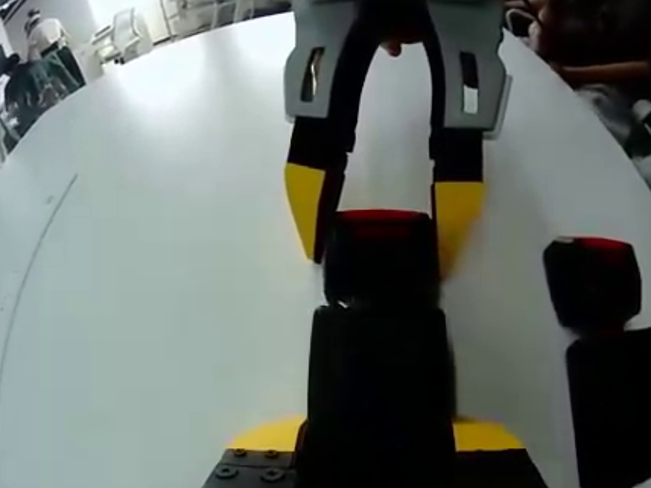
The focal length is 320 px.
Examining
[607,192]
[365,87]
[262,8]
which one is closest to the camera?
[607,192]

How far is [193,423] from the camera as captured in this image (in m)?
0.13

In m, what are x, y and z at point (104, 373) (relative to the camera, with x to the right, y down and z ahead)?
(-0.134, 0.072, 0.145)

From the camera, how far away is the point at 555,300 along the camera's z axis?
4.97 inches

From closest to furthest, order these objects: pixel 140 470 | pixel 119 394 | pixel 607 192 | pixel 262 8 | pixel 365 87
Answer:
pixel 140 470 < pixel 119 394 < pixel 607 192 < pixel 365 87 < pixel 262 8

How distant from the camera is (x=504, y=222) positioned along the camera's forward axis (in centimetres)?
16.4

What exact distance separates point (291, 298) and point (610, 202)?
0.746ft

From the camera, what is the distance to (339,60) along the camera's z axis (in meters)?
0.13

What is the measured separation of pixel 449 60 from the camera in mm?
111

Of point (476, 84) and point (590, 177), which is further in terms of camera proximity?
point (590, 177)

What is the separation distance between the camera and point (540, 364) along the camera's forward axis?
0.12 meters

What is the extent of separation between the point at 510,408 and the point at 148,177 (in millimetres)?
293

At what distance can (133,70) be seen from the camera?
0.47 metres

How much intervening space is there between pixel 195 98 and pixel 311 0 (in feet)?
0.79

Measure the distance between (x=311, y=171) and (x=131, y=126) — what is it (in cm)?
29.4

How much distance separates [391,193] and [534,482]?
0.537 feet

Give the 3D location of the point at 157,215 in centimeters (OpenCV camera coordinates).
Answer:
(-12.1, -2.2, 20.8)

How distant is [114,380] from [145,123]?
0.27 m

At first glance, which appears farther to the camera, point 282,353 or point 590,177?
point 590,177

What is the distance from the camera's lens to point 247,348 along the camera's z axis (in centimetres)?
14.5

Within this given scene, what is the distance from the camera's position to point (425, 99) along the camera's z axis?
245 millimetres

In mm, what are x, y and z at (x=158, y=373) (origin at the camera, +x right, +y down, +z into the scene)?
(-90, 65, 142)

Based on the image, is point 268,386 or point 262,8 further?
point 262,8
